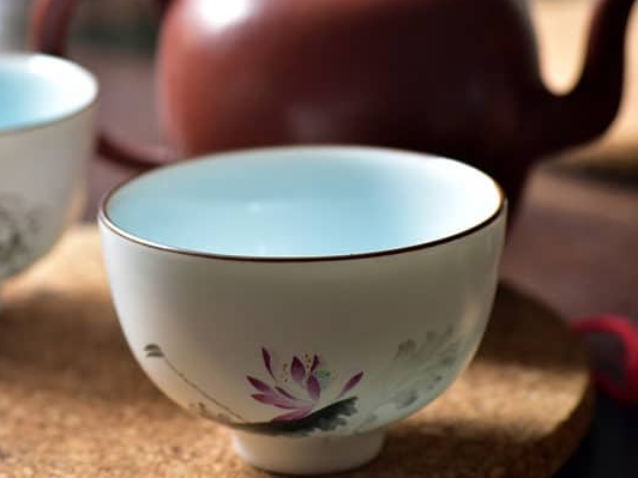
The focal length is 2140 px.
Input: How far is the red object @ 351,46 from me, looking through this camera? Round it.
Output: Approximately 0.41 meters
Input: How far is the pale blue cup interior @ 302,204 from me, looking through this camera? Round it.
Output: Approximately 0.40 meters
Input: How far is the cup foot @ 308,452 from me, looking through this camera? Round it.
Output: Approximately 0.36 meters
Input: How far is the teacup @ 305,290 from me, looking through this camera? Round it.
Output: Approximately 0.34 meters
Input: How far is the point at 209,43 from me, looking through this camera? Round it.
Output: Approximately 0.43 meters
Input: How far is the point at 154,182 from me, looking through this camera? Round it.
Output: Approximately 0.38 meters
